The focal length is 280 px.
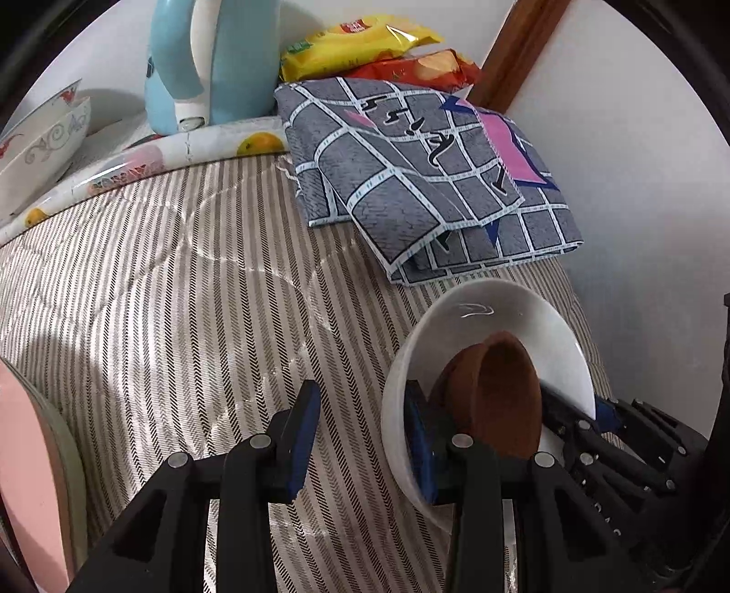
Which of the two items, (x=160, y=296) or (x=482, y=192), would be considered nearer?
(x=160, y=296)

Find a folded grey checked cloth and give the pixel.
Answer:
(425, 177)

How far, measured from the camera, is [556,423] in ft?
0.366

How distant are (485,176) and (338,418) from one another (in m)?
0.224

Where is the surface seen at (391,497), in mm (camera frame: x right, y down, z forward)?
(16, 96, 125)

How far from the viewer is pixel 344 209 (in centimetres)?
17.6

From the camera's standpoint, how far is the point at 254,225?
0.568ft

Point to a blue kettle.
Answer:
[209, 59]

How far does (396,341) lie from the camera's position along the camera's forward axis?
16.3cm

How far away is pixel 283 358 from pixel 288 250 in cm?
7.0

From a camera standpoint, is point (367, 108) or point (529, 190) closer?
point (367, 108)

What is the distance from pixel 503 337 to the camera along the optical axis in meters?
0.116

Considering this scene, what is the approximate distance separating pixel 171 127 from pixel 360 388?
10.70 inches

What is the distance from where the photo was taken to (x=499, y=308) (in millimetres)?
132

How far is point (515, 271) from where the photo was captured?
0.719 feet

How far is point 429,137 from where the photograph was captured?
19.1 cm

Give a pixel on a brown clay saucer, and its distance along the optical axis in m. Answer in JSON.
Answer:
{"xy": [502, 392], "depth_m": 0.125}

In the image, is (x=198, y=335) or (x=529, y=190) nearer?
(x=198, y=335)

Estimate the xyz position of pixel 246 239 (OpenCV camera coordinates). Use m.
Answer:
(-0.074, -0.050, 0.167)

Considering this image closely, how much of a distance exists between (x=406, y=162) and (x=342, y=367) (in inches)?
5.39

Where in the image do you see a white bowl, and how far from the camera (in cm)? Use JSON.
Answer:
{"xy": [538, 328], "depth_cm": 13.0}
